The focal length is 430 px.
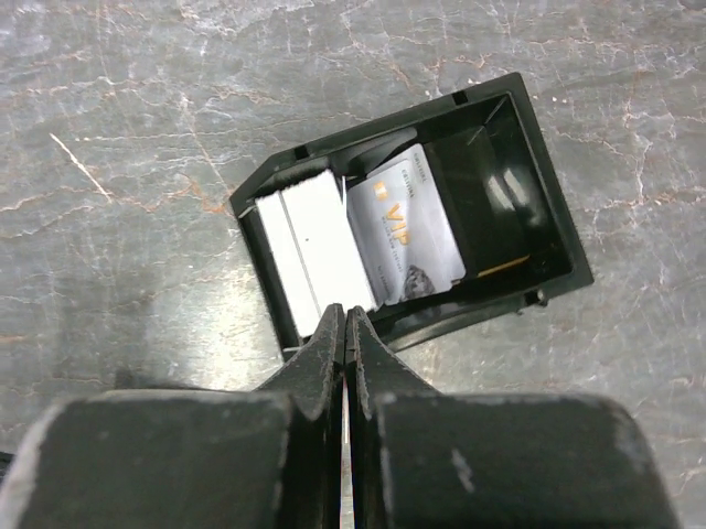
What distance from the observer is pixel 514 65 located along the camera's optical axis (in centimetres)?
30.6

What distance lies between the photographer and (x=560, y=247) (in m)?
0.230

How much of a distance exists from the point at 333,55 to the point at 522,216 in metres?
0.175

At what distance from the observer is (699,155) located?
301 mm

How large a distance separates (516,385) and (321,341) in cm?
23.5

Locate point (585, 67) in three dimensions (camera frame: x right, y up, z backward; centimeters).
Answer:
(16.7, 14.1, -30.5)

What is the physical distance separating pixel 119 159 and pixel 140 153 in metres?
0.016

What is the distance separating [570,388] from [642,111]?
0.202 m

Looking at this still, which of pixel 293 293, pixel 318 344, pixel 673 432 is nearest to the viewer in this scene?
pixel 318 344

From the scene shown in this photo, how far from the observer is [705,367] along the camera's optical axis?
29.7cm

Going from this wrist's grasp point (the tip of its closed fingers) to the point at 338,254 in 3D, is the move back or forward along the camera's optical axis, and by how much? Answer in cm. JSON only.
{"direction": "forward", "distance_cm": 10.0}

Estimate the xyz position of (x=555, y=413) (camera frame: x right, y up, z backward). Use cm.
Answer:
(1.6, -1.2, -3.4)

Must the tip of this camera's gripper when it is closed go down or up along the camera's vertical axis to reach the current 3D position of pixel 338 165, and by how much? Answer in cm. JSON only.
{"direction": "up", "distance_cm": 7.6}

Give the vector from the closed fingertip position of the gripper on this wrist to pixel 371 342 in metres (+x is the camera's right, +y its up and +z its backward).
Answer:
(0.007, -0.002, 0.040)

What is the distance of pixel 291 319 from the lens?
26.5cm

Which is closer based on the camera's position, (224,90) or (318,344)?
(318,344)

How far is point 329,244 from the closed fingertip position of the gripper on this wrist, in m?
0.105

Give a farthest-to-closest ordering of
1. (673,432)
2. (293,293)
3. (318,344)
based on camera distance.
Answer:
(673,432), (293,293), (318,344)

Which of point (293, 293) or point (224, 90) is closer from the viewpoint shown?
point (293, 293)

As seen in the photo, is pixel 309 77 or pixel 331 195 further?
pixel 309 77

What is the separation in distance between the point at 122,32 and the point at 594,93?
34.4cm

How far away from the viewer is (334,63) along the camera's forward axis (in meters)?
0.310

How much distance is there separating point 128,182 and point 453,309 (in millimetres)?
245

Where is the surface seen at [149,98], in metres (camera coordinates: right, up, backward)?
(-0.147, 0.122, -0.313)

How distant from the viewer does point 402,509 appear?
0.030m

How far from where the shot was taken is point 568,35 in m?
0.306

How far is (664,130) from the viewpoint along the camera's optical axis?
11.90 inches
